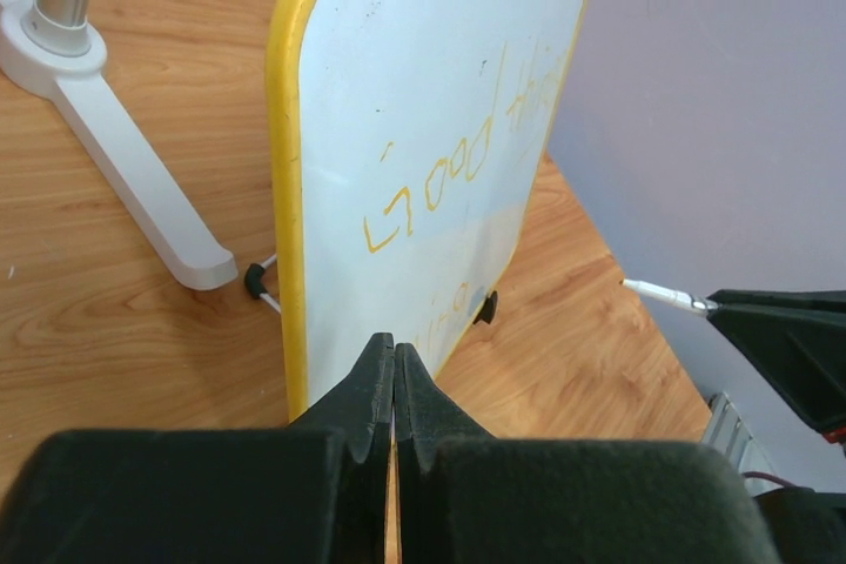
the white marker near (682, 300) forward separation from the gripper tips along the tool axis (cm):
9.9
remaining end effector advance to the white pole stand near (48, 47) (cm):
21.8
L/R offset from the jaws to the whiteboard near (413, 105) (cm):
right by 0.5
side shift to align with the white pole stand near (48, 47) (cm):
left by 21.2
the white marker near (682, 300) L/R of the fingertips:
right
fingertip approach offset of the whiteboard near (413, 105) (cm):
7.5
